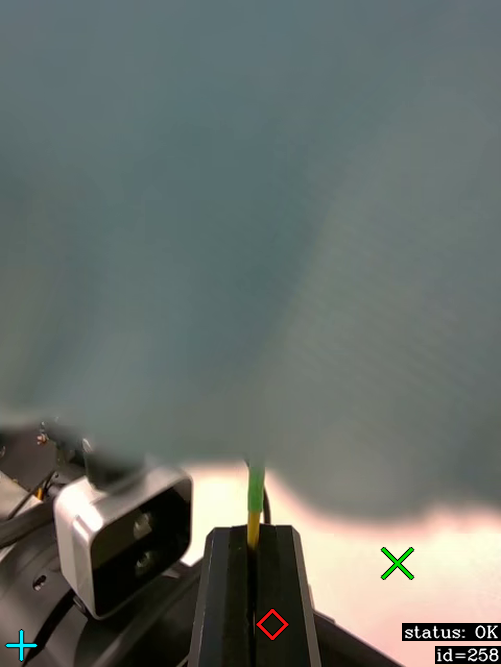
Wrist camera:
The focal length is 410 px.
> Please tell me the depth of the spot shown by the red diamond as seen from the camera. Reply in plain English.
Close to 7.7 centimeters.
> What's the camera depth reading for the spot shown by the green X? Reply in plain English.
Somewhere near 34.8 centimeters.
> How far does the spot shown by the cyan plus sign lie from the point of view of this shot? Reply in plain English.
Approximately 16.6 centimeters.
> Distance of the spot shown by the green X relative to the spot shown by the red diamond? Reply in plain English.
About 33.0 centimeters.
